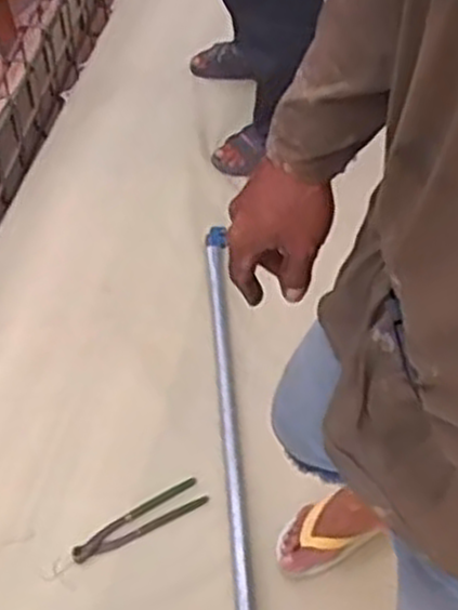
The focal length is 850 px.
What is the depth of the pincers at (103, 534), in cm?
142.6
